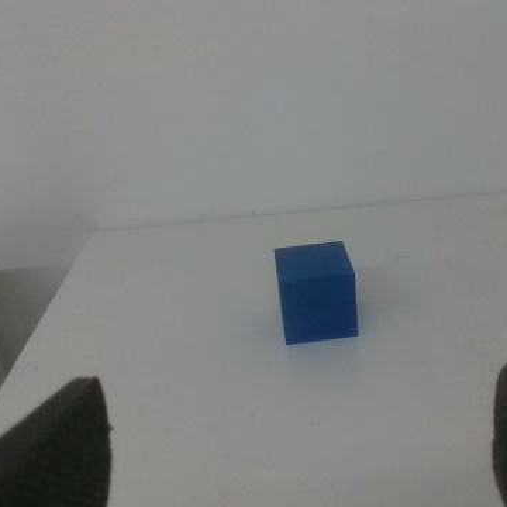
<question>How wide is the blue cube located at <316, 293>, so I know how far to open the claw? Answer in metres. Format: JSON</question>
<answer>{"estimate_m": 0.051}</answer>
